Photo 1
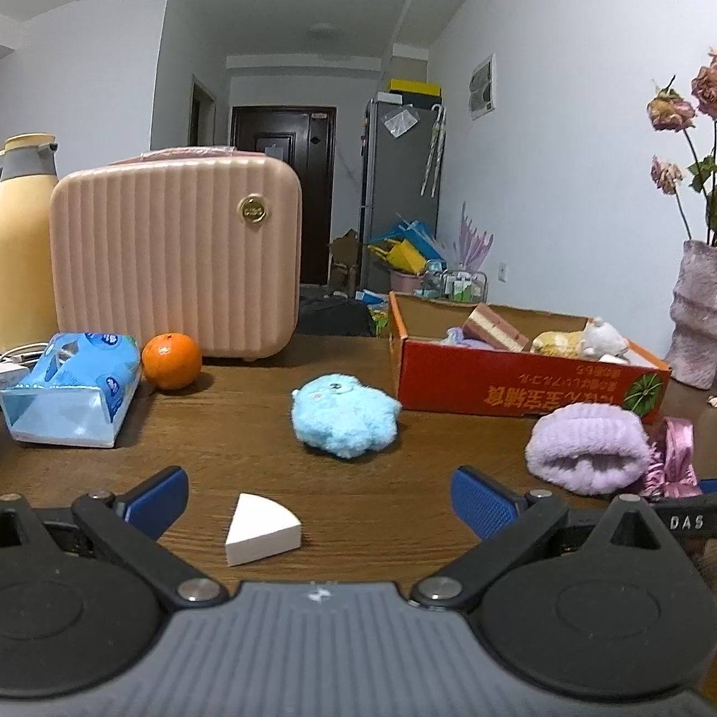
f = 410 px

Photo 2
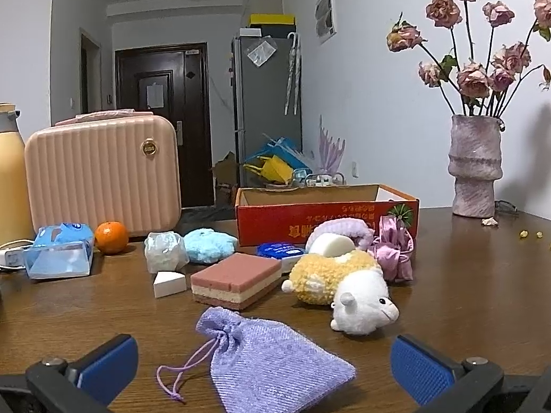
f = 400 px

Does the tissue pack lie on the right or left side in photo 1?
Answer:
left
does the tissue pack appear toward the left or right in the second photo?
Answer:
left
